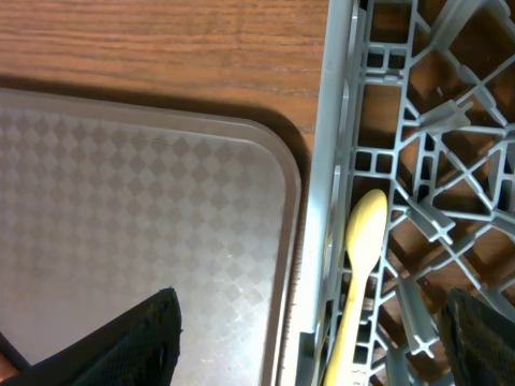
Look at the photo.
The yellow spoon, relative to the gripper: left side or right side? right
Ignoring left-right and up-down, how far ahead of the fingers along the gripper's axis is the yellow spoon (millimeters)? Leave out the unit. 115
